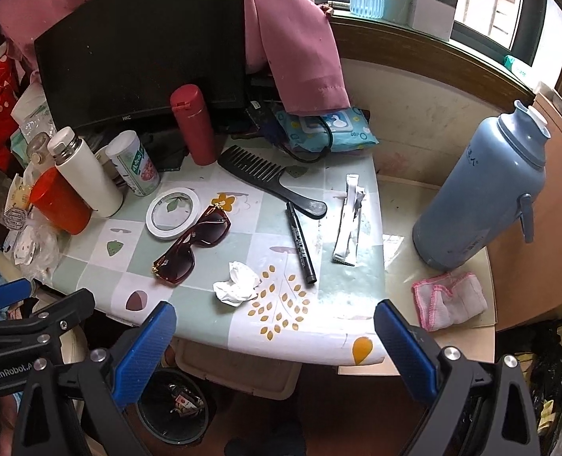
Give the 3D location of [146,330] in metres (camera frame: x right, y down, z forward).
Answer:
(-0.054, 0.041, 0.081)

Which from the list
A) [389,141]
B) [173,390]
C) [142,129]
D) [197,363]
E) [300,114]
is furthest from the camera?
[173,390]

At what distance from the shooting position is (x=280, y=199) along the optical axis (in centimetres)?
40.0

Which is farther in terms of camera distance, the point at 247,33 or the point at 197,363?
the point at 197,363

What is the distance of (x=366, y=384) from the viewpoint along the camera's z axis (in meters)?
0.83

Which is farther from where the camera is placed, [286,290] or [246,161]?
[246,161]

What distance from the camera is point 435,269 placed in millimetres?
457

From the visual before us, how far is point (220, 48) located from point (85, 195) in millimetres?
347

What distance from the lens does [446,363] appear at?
60mm

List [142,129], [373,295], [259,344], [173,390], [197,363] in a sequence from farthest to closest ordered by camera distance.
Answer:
[173,390] → [142,129] → [197,363] → [373,295] → [259,344]

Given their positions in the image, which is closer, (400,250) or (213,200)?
(213,200)

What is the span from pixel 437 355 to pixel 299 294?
0.846ft

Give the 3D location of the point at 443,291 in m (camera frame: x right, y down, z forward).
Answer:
(0.321, 0.122, 0.393)

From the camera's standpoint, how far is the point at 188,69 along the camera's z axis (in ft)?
1.11

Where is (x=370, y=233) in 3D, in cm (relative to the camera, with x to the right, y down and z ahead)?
(13.7, 0.8, 35.7)

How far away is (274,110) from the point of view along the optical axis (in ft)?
1.43

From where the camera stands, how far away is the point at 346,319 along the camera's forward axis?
29.1 cm

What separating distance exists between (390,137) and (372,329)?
1.507 feet

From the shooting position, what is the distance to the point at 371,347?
0.26 metres

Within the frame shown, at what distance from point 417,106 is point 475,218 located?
286 millimetres

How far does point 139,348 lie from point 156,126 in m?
0.58

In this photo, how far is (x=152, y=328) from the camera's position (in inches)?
3.33

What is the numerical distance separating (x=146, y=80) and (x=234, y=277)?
389 mm
